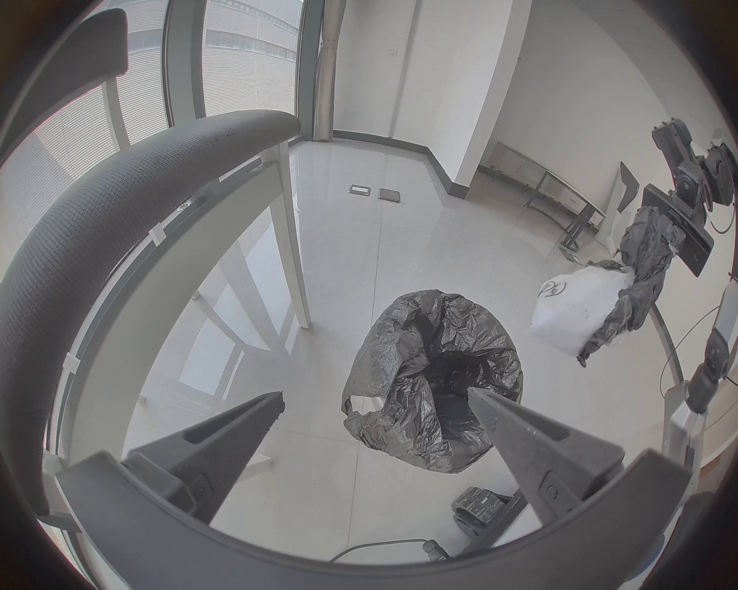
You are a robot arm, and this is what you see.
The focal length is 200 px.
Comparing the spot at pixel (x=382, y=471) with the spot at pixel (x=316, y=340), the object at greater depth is the spot at pixel (x=316, y=340).
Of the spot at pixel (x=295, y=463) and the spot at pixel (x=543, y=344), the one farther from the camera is the spot at pixel (x=543, y=344).
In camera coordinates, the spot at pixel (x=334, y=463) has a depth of 33.1 centimetres.
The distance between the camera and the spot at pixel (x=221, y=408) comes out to 35.4 centimetres.
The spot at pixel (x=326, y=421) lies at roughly 38.4 centimetres from the camera.
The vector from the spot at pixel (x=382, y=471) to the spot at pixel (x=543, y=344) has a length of 73.4 centimetres.
